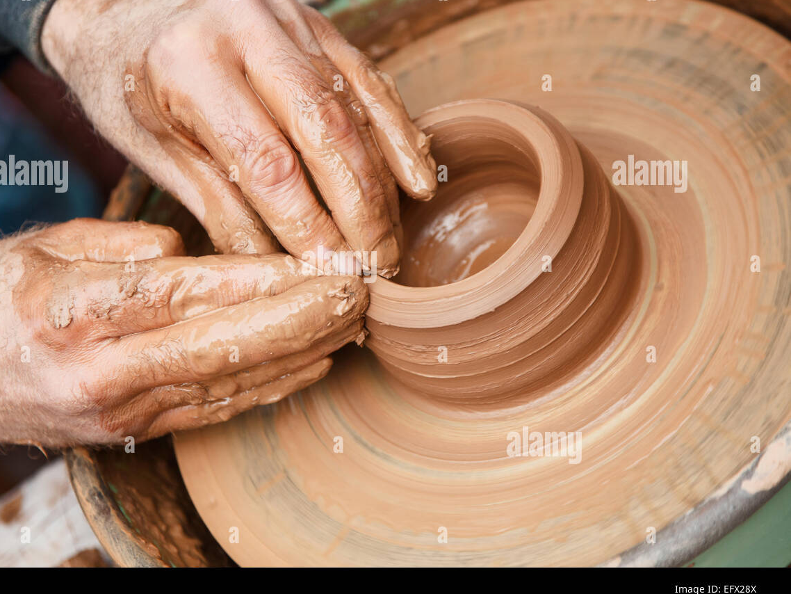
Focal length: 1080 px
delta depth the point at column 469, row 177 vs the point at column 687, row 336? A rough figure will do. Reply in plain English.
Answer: Something like 53 millimetres.
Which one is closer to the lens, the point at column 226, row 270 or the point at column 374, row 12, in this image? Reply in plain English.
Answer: That would be the point at column 226, row 270.
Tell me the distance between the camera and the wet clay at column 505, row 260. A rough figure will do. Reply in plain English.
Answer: Roughly 314 millimetres.
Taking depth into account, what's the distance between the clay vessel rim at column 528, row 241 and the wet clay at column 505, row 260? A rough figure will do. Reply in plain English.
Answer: Close to 9 millimetres.
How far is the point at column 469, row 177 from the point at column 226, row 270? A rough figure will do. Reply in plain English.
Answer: Estimated: 103 millimetres.
